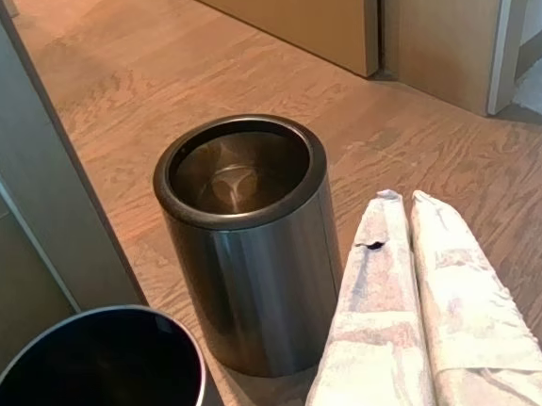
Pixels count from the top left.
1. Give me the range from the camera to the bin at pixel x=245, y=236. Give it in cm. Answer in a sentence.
In this image, the depth of the bin at pixel x=245, y=236 is roughly 68.7 centimetres.
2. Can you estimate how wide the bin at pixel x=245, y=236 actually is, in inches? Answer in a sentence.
Width-wise, the bin at pixel x=245, y=236 comes in at 7.7 inches.
